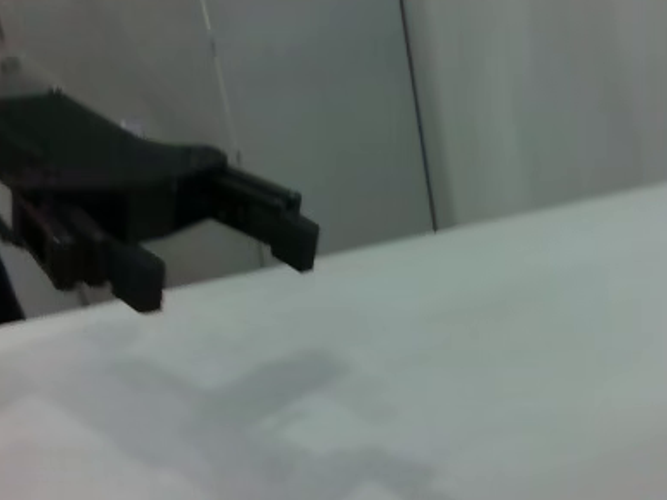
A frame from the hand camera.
Ranking the white table at (292, 459) and the point at (130, 375) by depth, the farther comes out as the point at (130, 375).
Seen from the camera, the point at (192, 33) lies at a depth of 5.8 feet.
Between the point at (492, 33) and the point at (361, 166), the lens is nearest to the point at (492, 33).
Measured from the camera, the point at (386, 183) is 6.0 feet away.
The scene depth at the point at (666, 209) is 2.6 feet.
The point at (266, 90) appears at a camera distance of 5.9 feet.
Going straight from the white table at (292, 459) to the point at (192, 33) covers 4.4 feet.
